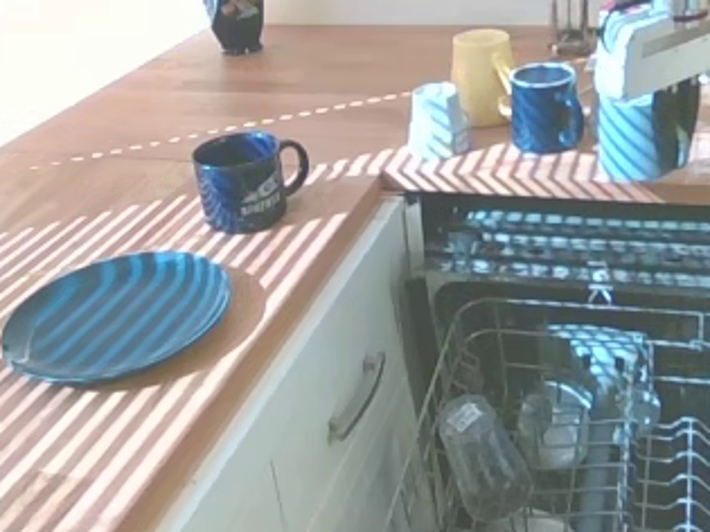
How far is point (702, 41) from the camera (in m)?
0.90
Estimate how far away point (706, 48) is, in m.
0.91
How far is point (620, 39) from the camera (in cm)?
83.9
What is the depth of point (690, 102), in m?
0.93
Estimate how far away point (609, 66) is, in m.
0.85
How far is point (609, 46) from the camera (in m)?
0.85
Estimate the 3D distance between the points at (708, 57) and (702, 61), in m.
0.01
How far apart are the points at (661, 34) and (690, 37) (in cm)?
4.3
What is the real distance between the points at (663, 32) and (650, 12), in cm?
2.4
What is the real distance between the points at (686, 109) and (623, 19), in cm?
14.1
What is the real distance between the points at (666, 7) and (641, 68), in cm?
6.2
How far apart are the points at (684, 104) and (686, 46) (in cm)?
6.6
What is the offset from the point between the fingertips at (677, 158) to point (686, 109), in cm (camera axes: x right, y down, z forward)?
0.1, -5.2, -3.0
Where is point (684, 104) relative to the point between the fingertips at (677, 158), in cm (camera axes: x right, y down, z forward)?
-0.2, -5.6, -3.5
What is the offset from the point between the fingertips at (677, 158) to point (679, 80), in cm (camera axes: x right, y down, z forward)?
-1.1, -8.1, -4.9
